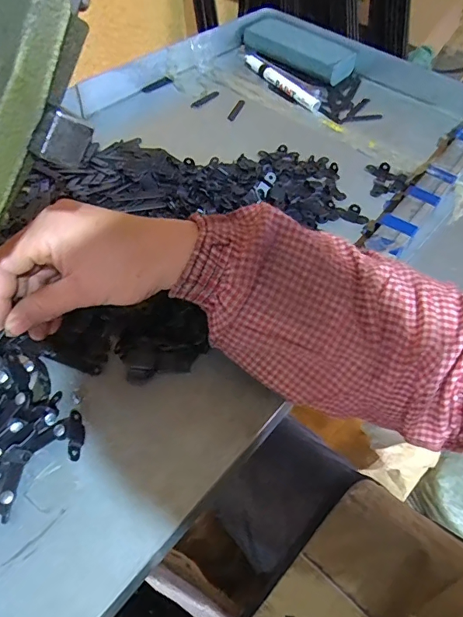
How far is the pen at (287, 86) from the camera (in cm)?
58.8
